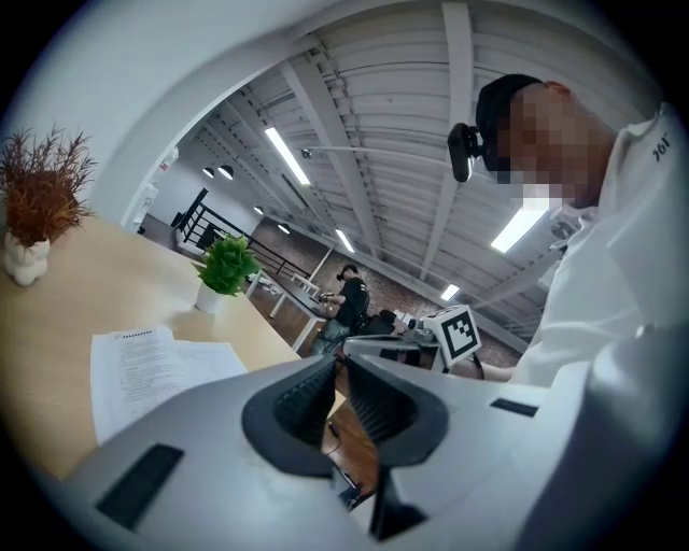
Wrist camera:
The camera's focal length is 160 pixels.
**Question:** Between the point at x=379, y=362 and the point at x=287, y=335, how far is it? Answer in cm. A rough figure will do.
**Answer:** 282 cm.

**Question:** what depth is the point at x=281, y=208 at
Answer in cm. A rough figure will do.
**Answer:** 445 cm.

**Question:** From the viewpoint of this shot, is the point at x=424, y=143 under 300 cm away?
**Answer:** Yes.

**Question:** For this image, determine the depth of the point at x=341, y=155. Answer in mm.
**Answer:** 2057 mm.

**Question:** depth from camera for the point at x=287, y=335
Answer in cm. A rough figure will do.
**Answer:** 256 cm.

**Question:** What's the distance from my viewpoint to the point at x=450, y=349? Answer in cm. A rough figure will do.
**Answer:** 17 cm.

